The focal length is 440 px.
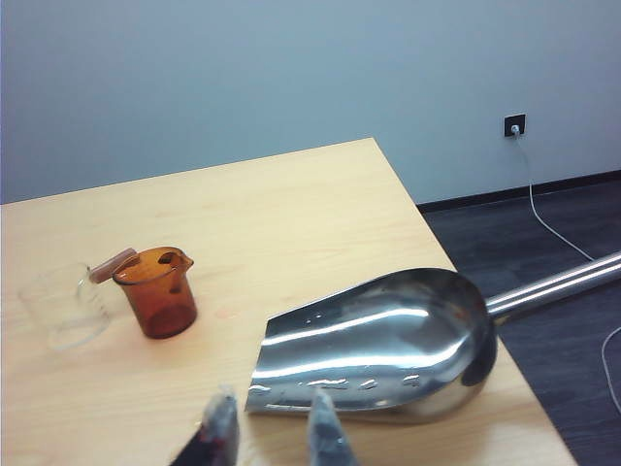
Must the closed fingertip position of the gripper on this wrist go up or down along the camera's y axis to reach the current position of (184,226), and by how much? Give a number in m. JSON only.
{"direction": "up", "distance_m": 0.044}

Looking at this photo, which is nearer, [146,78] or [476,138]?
[146,78]

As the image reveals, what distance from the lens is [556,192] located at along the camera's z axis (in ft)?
6.86

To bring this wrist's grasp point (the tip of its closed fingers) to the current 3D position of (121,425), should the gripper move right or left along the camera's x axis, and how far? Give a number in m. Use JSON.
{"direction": "left", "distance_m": 0.126}

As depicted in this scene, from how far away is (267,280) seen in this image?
0.44 m

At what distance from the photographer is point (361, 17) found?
5.318 ft

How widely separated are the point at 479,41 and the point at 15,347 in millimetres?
1805

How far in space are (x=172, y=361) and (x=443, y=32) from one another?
169.4 centimetres

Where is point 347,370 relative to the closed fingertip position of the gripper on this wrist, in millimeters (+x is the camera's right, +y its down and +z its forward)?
(30, 55, 198)

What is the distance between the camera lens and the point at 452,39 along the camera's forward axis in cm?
170.2

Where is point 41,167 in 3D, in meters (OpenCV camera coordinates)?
(-1.100, -0.257, 1.775)

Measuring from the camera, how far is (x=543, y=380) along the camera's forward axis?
119.4cm

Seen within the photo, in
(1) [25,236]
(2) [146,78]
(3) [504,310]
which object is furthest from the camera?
(2) [146,78]

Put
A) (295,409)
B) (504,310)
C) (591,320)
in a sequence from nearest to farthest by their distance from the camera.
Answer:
(295,409), (504,310), (591,320)

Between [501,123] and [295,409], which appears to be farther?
[501,123]

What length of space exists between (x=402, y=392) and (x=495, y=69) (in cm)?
181.5

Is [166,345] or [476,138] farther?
[476,138]

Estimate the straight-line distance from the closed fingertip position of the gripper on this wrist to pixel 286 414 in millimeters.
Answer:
208

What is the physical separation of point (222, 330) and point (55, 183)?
1754 millimetres

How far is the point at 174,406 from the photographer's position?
1.036 feet

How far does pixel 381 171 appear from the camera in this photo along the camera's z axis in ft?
2.11

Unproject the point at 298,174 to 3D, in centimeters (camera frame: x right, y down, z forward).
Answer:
(-2.8, -9.0, 69.4)

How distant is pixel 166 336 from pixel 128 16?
1501mm

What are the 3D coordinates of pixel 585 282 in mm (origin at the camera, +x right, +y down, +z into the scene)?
(188, 35, 309)

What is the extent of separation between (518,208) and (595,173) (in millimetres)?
398

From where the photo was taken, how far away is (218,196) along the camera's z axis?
66.6 cm

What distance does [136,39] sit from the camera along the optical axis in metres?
1.56
